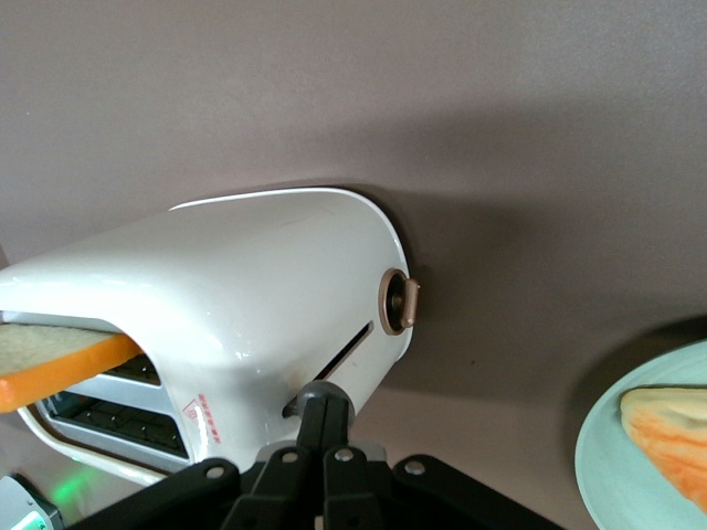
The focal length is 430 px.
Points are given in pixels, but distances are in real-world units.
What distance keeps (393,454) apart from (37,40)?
481mm

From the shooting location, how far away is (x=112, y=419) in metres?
0.253

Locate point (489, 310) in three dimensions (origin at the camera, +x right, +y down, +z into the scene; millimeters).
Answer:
(85, 29, 274)

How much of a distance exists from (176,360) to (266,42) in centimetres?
21.6

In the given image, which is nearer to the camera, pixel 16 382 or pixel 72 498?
pixel 16 382

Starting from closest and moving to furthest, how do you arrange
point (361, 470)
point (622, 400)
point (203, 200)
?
point (361, 470), point (622, 400), point (203, 200)

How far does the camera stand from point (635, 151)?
0.688 ft

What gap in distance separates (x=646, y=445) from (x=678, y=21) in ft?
0.686

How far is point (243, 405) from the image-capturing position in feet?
0.531

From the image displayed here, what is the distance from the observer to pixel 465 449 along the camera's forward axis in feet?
1.061

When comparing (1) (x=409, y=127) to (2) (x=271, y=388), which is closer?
(2) (x=271, y=388)

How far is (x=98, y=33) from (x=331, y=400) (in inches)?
14.36

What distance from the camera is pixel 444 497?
91mm

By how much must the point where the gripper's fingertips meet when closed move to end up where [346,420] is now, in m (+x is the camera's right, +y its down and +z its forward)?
(0.006, -0.004, -0.020)

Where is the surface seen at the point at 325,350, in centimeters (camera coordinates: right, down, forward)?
(-1.5, 3.8, 19.0)

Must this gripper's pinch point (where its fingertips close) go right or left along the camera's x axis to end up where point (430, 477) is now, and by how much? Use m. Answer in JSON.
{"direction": "right", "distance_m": 0.026}

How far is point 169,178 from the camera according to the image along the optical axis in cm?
36.3

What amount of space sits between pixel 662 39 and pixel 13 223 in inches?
25.32

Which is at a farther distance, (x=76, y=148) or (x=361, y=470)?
(x=76, y=148)

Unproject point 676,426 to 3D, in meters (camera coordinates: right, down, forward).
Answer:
(0.164, 0.083, 0.217)

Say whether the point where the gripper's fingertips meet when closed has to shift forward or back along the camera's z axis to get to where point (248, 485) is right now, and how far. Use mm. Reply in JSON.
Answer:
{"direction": "back", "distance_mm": 50}

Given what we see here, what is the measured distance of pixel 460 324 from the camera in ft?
0.943

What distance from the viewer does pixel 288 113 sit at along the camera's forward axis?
0.948ft

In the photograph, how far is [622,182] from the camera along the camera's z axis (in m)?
0.217

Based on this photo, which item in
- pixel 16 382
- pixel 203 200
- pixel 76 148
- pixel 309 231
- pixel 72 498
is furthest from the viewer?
pixel 72 498

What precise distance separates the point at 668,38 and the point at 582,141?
53 millimetres

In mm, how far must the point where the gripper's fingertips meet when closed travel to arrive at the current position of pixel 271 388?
26
